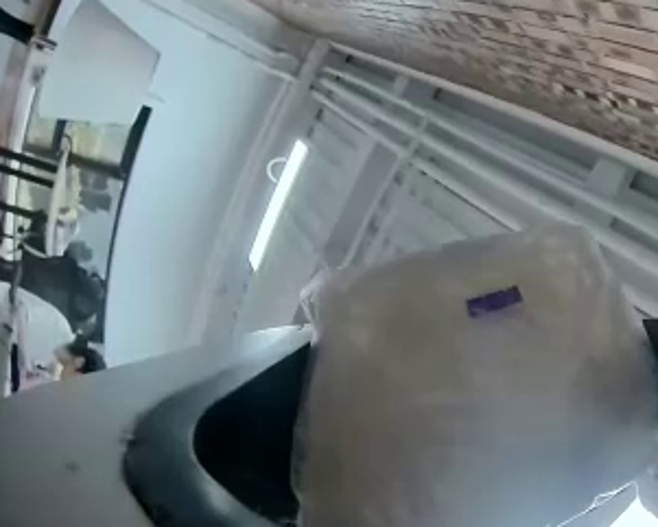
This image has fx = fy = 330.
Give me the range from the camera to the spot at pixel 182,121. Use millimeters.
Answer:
About 3284 mm.
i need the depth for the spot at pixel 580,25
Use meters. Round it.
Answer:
About 0.34 m.
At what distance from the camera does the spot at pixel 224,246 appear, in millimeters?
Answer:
About 3908 mm.
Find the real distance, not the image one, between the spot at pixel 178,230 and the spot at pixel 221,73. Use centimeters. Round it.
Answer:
About 182 cm.
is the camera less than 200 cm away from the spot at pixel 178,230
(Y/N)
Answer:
N.
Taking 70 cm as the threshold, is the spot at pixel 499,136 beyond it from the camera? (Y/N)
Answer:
Y.
